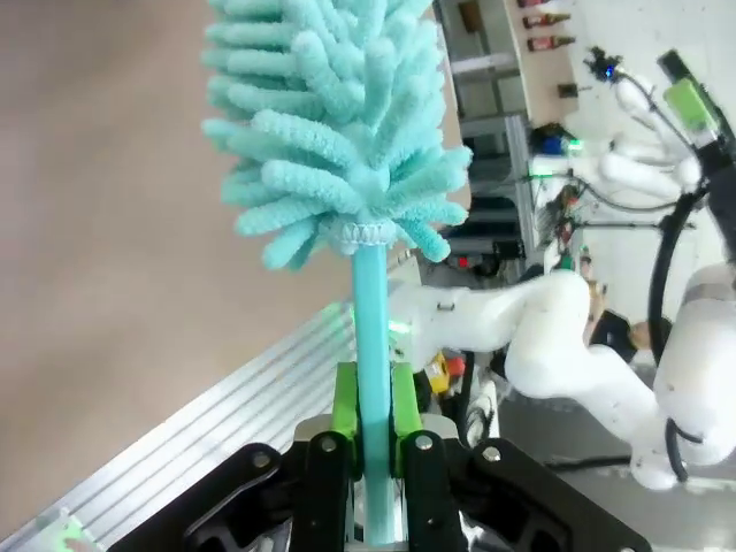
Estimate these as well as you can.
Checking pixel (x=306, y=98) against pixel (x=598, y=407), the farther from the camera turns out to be pixel (x=598, y=407).
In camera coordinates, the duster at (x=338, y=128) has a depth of 9.7cm.
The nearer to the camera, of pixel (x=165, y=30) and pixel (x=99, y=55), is pixel (x=99, y=55).
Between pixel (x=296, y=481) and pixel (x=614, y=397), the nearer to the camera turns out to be pixel (x=296, y=481).
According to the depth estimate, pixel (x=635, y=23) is 201.9cm from the camera.
